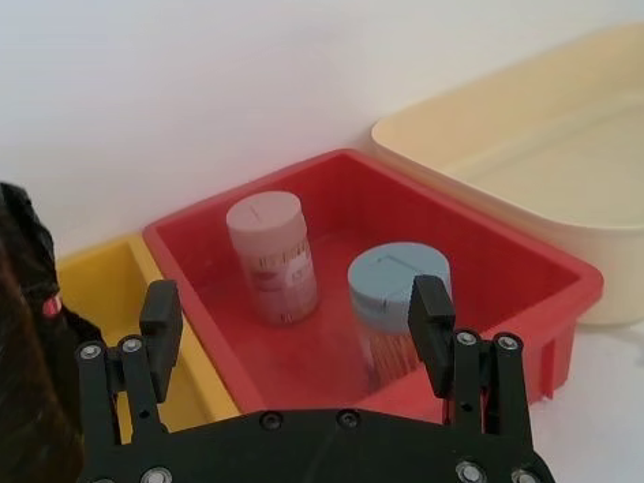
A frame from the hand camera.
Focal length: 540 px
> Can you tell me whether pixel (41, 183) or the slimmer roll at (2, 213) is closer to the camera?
In the comparison between pixel (41, 183) and the slimmer roll at (2, 213), the closer to the camera is the slimmer roll at (2, 213).
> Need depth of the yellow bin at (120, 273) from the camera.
The depth of the yellow bin at (120, 273) is 385 millimeters.
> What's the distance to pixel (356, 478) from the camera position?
By my estimate, pixel (356, 478) is 104 millimeters from the camera.
